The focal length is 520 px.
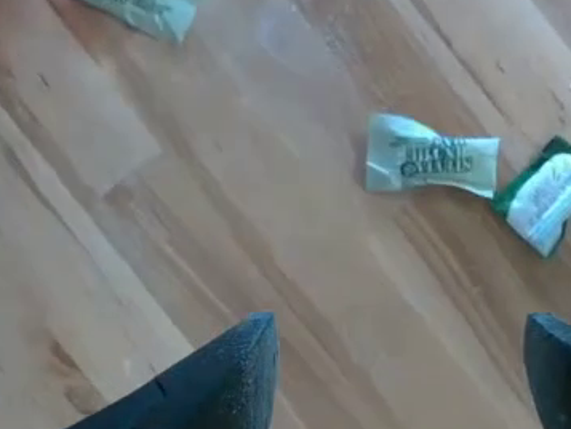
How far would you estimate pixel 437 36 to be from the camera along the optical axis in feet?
0.783

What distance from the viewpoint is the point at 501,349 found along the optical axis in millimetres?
224

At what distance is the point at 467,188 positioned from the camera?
0.742 feet

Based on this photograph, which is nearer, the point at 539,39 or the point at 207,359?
the point at 207,359

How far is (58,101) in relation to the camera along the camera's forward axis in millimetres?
251

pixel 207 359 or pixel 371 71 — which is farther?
pixel 371 71

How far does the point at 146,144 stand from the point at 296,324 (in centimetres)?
10.5

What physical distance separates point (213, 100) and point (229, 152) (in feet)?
0.083

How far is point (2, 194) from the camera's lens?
0.818 ft

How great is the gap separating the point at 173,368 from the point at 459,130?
192mm

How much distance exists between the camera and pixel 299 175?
0.239 meters

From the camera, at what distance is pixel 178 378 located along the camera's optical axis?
77 millimetres

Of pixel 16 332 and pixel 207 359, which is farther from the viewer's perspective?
pixel 16 332

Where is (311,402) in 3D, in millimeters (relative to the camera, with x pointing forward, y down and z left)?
(230, 84, -12)

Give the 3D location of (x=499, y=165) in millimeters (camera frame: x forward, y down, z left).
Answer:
(231, -23, -99)

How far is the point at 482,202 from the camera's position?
0.230m

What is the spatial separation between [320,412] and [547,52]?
0.197 meters

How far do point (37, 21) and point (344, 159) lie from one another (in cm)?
15.1

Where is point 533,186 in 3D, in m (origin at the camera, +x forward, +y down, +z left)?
(0.224, -0.013, -0.113)

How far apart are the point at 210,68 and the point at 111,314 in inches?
4.69

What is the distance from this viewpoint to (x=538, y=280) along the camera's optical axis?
225 millimetres
